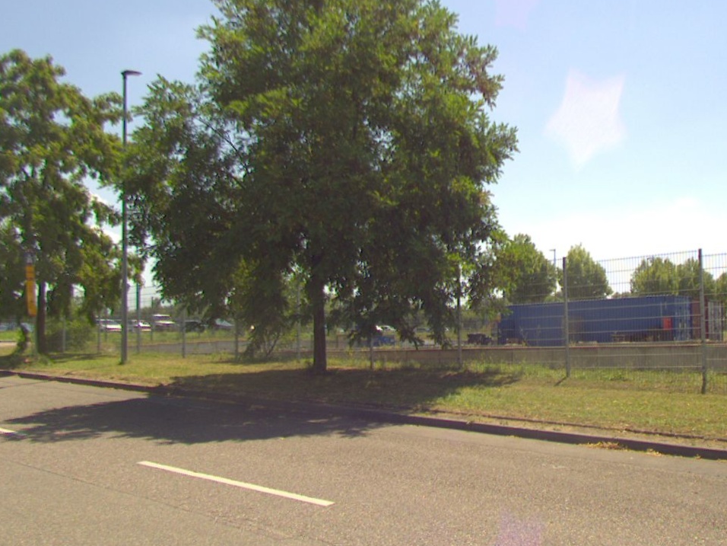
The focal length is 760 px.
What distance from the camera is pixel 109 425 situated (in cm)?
1101

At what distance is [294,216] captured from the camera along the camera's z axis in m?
11.8

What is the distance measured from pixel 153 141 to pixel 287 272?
3.08 metres

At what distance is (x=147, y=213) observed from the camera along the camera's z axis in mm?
14409

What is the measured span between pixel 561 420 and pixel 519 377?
4239 mm

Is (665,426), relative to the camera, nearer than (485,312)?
Yes

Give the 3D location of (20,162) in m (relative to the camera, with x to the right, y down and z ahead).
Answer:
(-9.45, -2.97, 22.88)

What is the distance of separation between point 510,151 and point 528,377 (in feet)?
16.9

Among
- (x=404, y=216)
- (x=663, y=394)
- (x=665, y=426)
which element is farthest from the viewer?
(x=404, y=216)

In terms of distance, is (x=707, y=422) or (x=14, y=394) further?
(x=14, y=394)

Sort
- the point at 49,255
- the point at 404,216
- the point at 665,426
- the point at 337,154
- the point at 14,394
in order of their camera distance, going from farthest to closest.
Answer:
the point at 49,255 → the point at 14,394 → the point at 404,216 → the point at 337,154 → the point at 665,426

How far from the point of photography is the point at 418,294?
13180mm

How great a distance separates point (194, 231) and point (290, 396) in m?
3.29

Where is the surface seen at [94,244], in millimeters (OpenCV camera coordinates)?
(-8369, -837, 25439)

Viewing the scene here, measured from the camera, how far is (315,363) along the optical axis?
1790 centimetres

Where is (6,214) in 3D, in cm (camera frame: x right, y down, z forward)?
(-1063, -168, 2467)

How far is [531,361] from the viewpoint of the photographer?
49.7 ft

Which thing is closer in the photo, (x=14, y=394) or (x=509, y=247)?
(x=509, y=247)

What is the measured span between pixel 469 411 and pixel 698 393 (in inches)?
131

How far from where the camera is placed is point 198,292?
16.5 metres

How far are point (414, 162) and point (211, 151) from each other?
336 centimetres

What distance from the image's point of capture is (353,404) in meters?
11.5

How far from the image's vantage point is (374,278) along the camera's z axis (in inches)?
524
